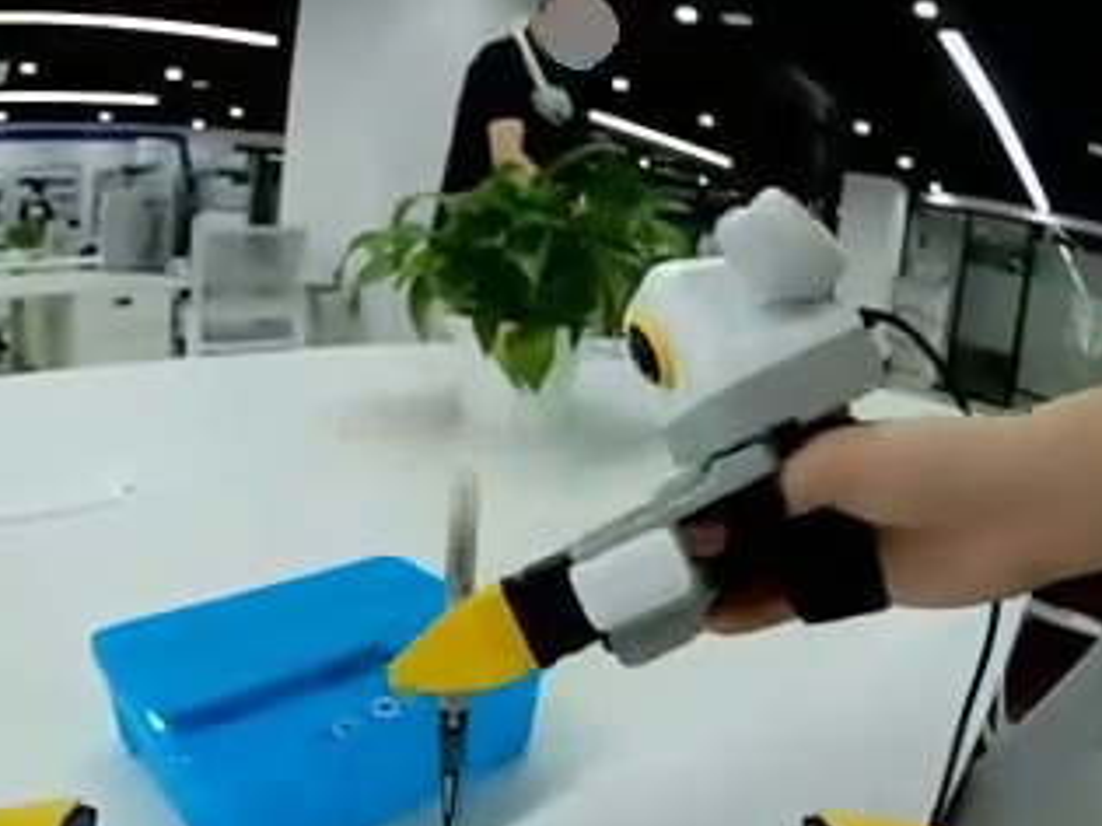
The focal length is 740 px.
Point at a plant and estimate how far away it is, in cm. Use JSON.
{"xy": [537, 257], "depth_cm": 70.5}
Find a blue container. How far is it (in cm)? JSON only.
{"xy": [257, 705], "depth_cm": 32.3}
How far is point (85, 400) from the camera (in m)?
0.85
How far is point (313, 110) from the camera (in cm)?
345.1
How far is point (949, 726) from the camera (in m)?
0.33
